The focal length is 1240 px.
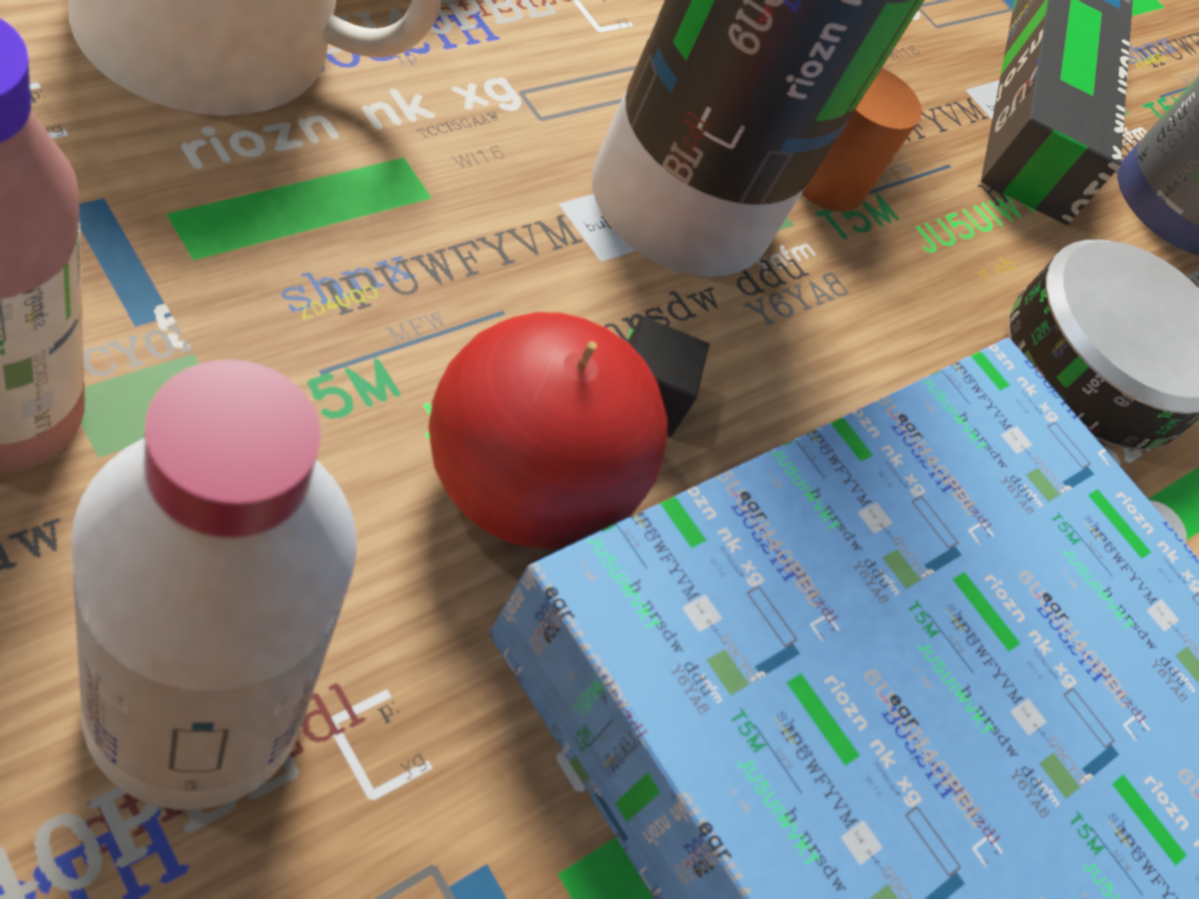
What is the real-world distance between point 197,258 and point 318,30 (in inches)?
3.86

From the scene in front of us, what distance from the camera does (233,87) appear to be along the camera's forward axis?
1.407 feet

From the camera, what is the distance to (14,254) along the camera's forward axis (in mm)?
275

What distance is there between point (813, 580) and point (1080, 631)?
0.09 metres

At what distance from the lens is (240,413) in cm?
22.1

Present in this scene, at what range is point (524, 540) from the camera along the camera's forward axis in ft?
1.16

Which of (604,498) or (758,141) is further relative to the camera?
(758,141)

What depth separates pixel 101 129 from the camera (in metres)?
0.42

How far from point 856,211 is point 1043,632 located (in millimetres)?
217

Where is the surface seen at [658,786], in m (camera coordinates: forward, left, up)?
(0.311, -0.015, -0.085)

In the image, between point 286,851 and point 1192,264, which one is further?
point 1192,264

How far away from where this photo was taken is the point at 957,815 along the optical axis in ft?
1.07

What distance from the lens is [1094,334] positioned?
0.47 m

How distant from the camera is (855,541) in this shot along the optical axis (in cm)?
36.5

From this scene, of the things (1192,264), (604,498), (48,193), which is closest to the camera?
(48,193)

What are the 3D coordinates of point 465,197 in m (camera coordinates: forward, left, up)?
(0.453, 0.049, 0.092)

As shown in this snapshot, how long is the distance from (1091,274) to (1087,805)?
9.09 inches

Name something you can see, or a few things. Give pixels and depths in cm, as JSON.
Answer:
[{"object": "cylinder", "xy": [865, 145], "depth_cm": 48.5}]
